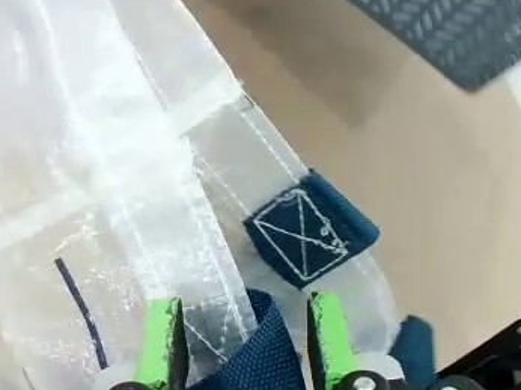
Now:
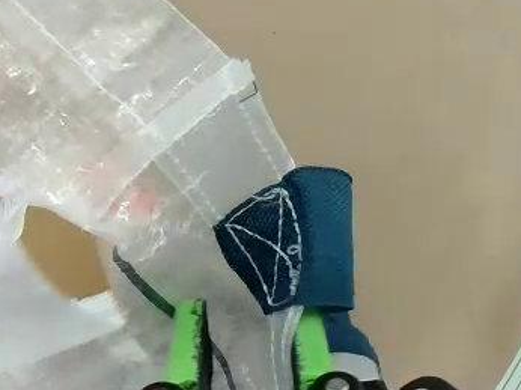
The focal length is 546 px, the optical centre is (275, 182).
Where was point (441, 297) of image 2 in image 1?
out of view
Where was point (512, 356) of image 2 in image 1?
out of view
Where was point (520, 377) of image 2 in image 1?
out of view
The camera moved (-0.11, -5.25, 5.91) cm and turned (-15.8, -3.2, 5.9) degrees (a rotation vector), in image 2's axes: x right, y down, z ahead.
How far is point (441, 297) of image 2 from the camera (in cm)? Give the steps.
Same point in image 1: out of view, so can't triangulate
Depth by eye ≈ 45.2 cm
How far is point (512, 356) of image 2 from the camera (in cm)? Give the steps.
Same point in image 1: out of view, so can't triangulate
Depth by eye ≈ 49.7 cm
